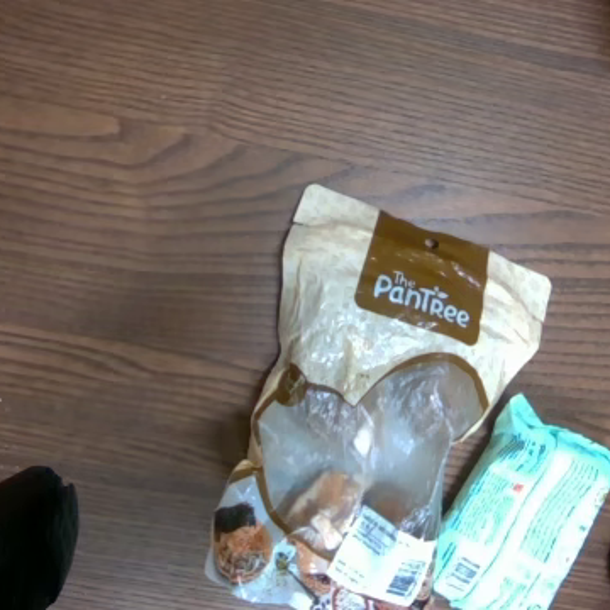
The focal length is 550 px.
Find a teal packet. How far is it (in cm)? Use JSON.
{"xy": [521, 517], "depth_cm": 30.3}
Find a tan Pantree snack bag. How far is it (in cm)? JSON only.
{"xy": [410, 314], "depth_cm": 28.5}
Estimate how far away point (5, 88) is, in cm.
29.9
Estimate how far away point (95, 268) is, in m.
0.30
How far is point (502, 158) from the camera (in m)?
0.32
